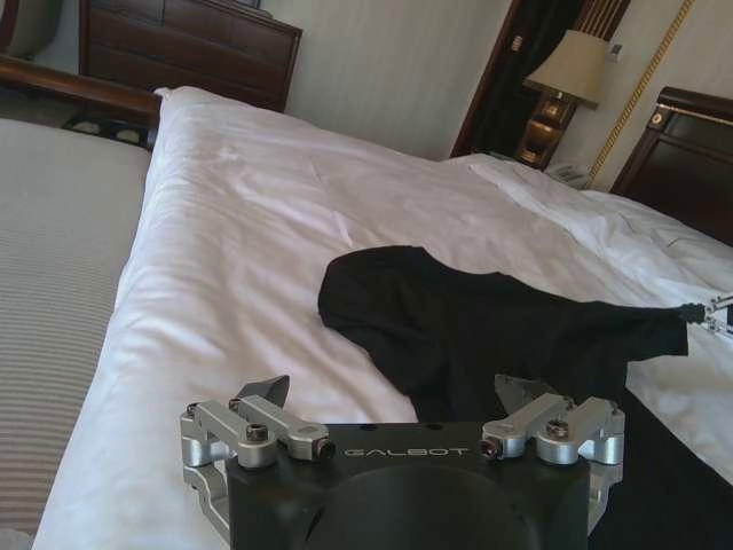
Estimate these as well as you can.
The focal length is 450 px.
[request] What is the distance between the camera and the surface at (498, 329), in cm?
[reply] ~61.9 cm
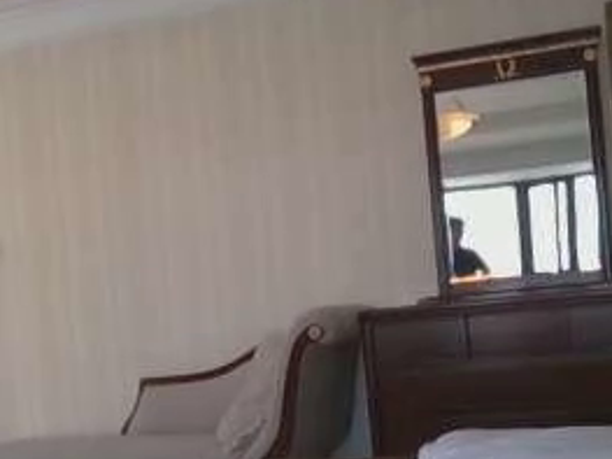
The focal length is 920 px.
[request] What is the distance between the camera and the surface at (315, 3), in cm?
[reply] ~399.4 cm
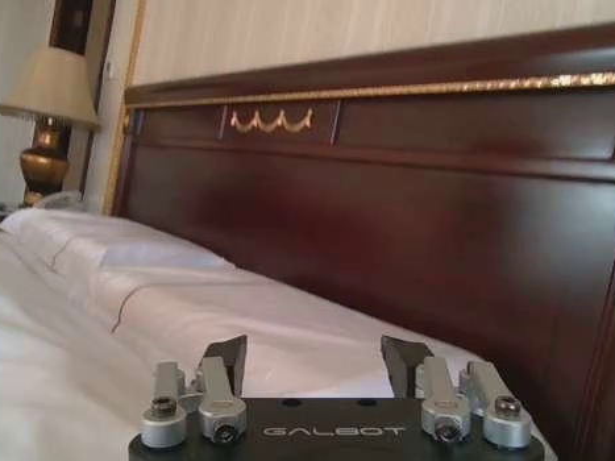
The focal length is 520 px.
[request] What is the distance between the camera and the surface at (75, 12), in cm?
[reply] ~350.4 cm
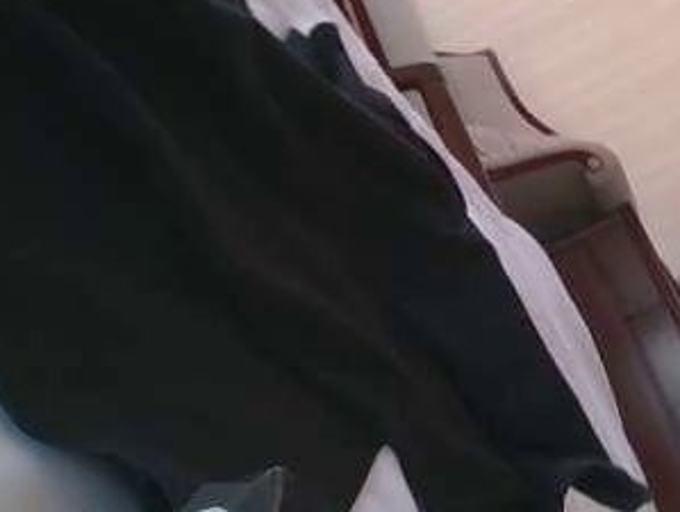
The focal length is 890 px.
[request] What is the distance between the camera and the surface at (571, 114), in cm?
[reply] ~391.0 cm
